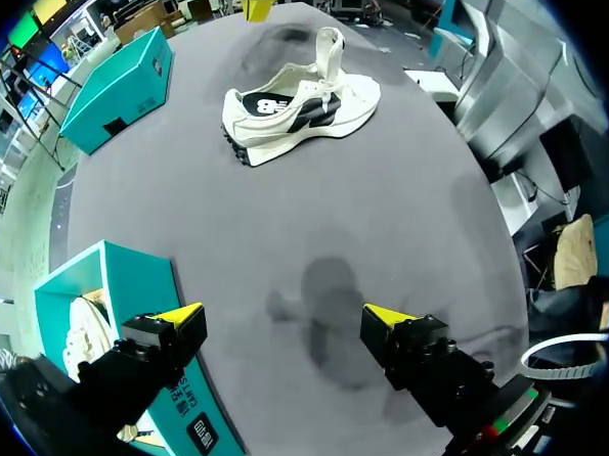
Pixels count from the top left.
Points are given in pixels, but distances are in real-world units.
the spot at (246, 107) / the spot at (470, 201) distance:
41.1 cm
distance from camera to the spot at (212, 362):
25.1 cm
the spot at (132, 123) to the spot at (392, 128) straight line:
61.5 cm
camera range to the spot at (392, 128):
35.5 cm
further back: the spot at (470, 201) or the spot at (132, 123):
the spot at (132, 123)
estimated 3D distance, the spot at (212, 362) to the spot at (354, 355):
20.4 cm
